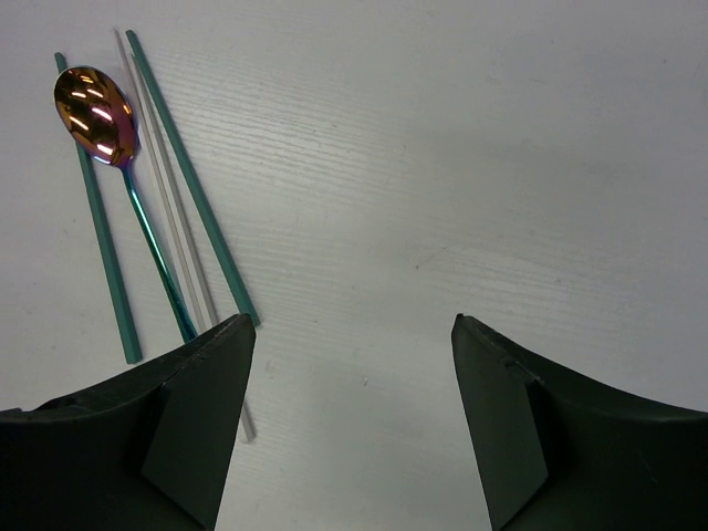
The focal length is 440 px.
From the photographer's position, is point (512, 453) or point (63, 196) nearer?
point (512, 453)

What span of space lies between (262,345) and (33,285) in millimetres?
142

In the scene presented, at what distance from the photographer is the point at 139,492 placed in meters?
0.073

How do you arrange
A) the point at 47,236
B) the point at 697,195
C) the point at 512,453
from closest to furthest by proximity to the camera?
1. the point at 512,453
2. the point at 697,195
3. the point at 47,236

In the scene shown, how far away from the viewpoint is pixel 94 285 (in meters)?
0.250

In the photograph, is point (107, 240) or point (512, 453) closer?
point (512, 453)

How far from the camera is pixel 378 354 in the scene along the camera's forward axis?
23.6 centimetres

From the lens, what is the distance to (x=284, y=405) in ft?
0.783

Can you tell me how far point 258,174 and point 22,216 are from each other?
14.5 cm

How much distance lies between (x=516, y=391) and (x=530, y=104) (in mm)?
194

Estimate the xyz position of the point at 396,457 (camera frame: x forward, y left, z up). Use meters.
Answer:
(0.233, -0.025, -0.104)

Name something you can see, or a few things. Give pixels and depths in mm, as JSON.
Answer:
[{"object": "pale stick", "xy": [167, 188], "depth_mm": 248}, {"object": "rainbow spoon", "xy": [94, 111], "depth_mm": 232}]

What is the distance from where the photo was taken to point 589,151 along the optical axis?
0.230 meters

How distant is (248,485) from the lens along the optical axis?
0.783 feet

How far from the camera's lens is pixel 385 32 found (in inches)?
9.51

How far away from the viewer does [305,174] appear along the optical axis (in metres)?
0.242

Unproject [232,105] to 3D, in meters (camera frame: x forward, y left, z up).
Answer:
(0.247, 0.067, 0.090)

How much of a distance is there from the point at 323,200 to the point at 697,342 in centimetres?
20.9
